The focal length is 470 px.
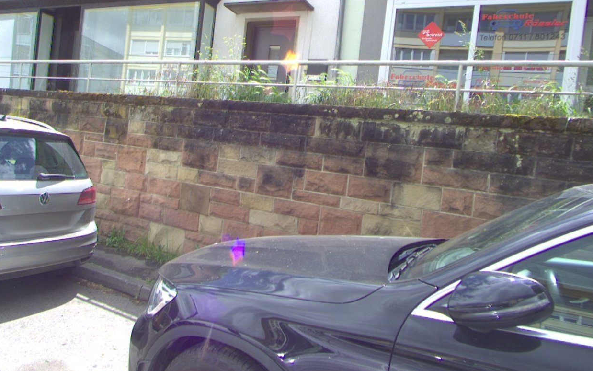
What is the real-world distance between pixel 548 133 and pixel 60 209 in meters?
4.02

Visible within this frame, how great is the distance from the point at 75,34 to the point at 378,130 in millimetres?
10390

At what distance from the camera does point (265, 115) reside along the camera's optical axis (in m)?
4.86

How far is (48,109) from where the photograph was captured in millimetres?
6302

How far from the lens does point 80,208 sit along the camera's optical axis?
4197 mm

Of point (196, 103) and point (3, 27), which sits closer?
point (196, 103)

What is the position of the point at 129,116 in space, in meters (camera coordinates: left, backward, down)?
(2.06, -5.63, -0.82)

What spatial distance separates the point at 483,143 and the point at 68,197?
11.8ft

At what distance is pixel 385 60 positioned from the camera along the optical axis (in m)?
4.47

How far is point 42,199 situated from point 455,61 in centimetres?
370

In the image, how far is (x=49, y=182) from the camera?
3.90 m

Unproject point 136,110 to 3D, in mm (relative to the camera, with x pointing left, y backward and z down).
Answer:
(1972, -5598, -880)

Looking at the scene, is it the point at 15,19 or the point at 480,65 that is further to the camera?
the point at 15,19

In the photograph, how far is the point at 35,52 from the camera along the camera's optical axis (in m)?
11.1

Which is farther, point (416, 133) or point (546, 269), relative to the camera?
point (416, 133)

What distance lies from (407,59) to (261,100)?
67.7 inches

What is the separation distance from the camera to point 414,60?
438 centimetres

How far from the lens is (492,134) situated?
402cm

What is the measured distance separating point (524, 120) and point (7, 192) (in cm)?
410

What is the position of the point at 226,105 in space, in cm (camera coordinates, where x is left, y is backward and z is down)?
(76, -503, -83)

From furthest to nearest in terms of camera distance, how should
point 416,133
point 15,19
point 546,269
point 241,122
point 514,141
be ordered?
point 15,19
point 241,122
point 416,133
point 514,141
point 546,269

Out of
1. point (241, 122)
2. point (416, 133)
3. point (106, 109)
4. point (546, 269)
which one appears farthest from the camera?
point (106, 109)

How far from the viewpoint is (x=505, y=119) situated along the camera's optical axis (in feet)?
12.9
